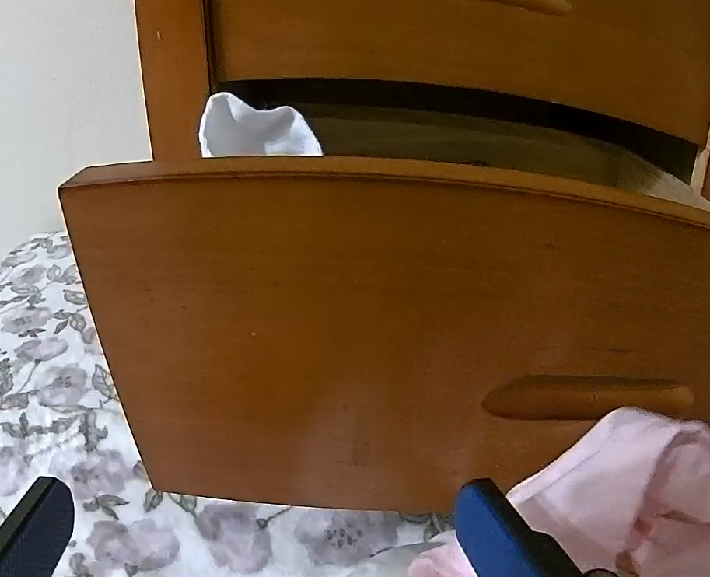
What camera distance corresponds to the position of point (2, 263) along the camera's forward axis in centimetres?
61.6

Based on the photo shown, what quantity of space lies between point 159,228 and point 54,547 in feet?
0.292

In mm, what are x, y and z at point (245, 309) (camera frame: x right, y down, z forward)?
(-33, 6, 141)

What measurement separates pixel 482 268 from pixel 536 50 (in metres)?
0.227

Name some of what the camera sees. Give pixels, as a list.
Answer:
- pink garment [691,514]

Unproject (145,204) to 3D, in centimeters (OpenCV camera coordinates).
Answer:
(-5.7, -2.4, 12.2)

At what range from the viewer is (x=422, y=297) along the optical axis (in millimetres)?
139

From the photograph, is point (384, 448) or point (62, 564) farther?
point (62, 564)

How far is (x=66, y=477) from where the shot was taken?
12.14 inches

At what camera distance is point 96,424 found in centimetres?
36.1

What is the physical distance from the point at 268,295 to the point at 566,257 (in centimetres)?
8.9

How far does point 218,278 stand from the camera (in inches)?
5.32

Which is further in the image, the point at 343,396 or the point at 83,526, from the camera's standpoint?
the point at 83,526

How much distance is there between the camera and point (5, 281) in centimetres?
56.4

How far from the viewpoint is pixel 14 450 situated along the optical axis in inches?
12.63

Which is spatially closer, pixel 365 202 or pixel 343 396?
pixel 365 202

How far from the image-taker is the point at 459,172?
4.97 inches

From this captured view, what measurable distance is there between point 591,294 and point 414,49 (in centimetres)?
21.0
